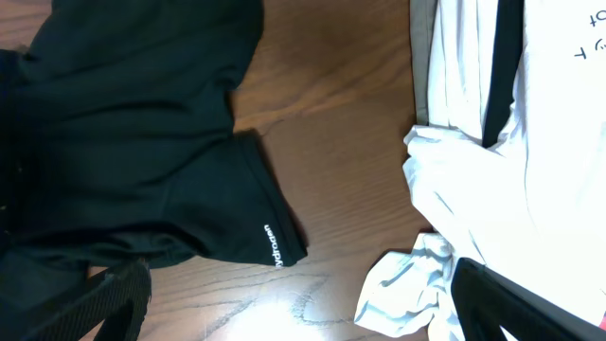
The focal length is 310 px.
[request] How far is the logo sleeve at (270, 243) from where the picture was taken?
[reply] about 0.332 metres
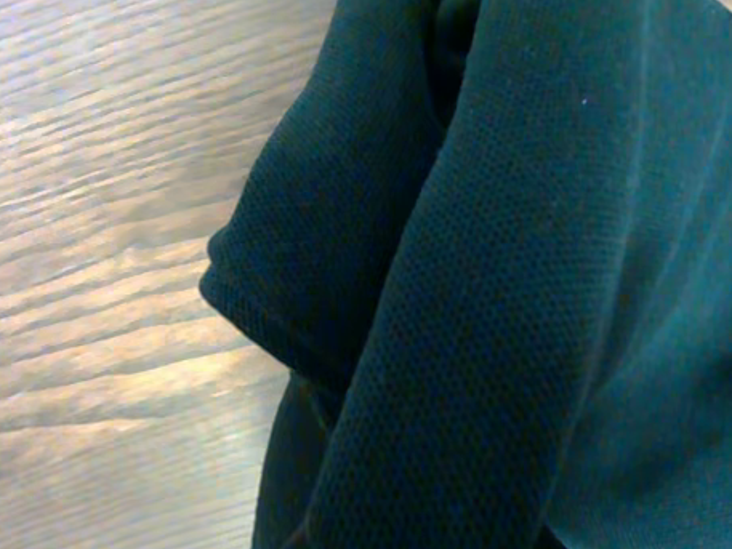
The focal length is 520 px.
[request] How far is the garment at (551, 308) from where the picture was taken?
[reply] about 0.063 metres
